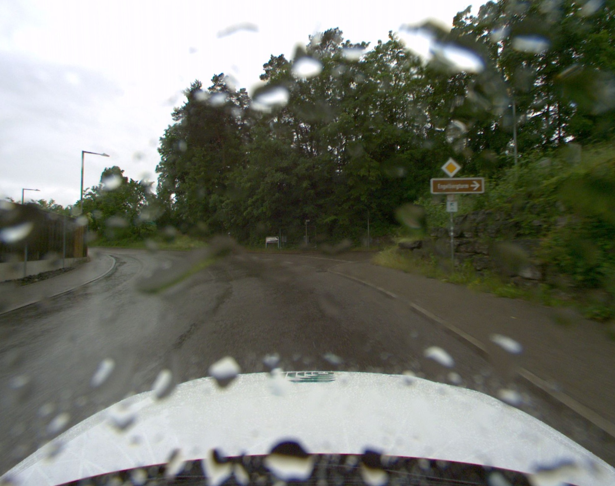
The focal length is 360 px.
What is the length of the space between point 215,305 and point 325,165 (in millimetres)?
23766

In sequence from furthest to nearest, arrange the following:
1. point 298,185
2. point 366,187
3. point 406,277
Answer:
point 298,185
point 366,187
point 406,277

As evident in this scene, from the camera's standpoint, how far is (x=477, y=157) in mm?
23673

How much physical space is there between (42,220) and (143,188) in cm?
3861

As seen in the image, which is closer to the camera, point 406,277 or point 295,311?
point 295,311

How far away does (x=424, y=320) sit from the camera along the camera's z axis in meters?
6.33

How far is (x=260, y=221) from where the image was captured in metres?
32.5

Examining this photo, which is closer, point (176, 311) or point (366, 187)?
point (176, 311)

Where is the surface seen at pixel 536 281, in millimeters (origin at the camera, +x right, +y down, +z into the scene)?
(4654, 771, 7437)

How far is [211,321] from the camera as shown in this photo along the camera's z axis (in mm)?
6527

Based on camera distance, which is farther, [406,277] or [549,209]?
[406,277]

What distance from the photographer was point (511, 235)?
8.66 meters

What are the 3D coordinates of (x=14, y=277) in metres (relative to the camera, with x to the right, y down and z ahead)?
(-10.02, 1.14, 12.03)

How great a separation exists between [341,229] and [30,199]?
20965 millimetres

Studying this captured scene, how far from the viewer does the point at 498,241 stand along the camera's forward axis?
350 inches

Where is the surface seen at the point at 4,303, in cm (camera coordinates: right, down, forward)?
(-705, 137, 817)

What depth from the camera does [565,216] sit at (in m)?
6.99

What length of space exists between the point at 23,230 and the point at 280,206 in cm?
1942

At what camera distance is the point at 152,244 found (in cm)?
4381

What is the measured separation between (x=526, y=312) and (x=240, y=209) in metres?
33.5

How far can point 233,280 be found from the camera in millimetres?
12326

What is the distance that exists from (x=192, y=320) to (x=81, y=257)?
1642 centimetres

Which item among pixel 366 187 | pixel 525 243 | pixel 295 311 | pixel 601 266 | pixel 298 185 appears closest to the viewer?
pixel 601 266
